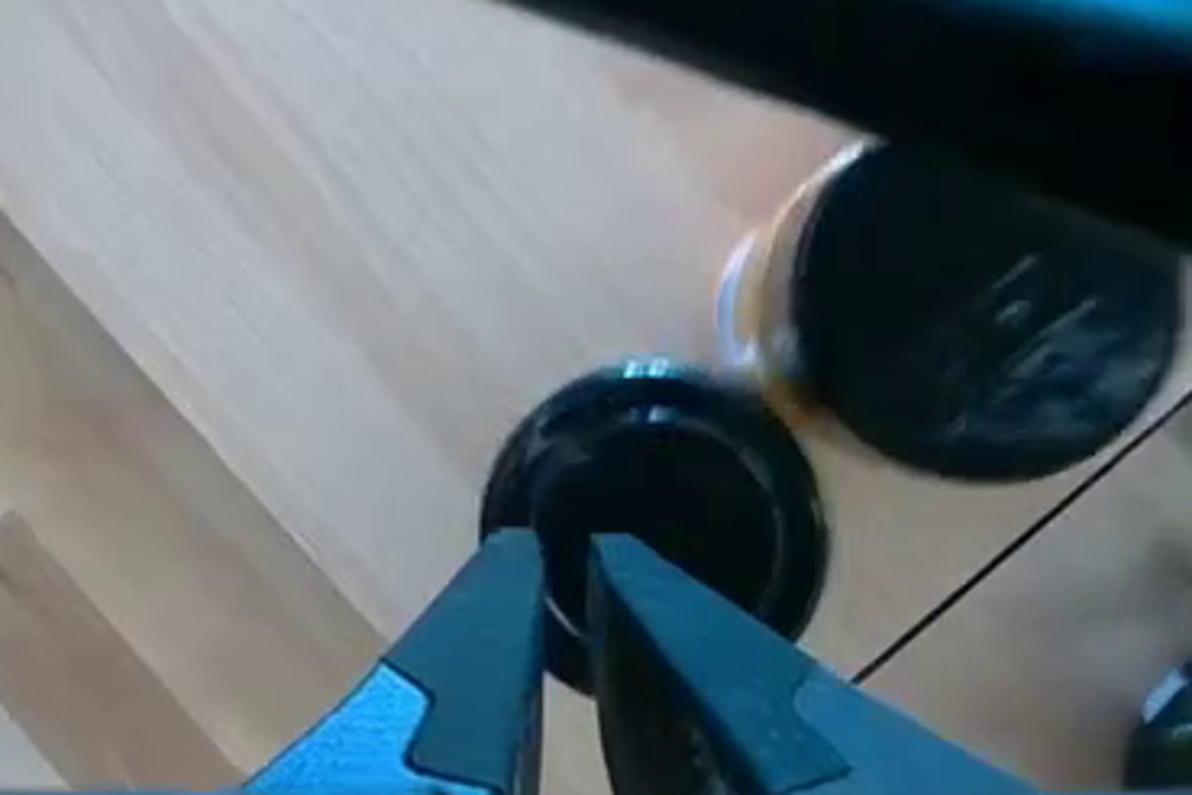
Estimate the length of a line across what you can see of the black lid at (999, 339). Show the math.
True size ≈ 4.2 cm
Opposite edges: (797, 263), (1151, 396)
Size in the image = sqrt((1151 - 797)^2 + (396 - 263)^2) = 378 px
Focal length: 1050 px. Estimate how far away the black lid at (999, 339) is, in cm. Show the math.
Depth = focal length * true size / size in the image = 1050 * 4.2 / 378 = 11.7 cm
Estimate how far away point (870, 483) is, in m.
0.234
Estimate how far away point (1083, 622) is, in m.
0.263
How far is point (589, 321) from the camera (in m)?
0.233
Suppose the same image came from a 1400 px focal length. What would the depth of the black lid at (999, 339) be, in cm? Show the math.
Depth = focal length * true size / size in the image = 1400 * 4.2 / 378 = 15.6 cm
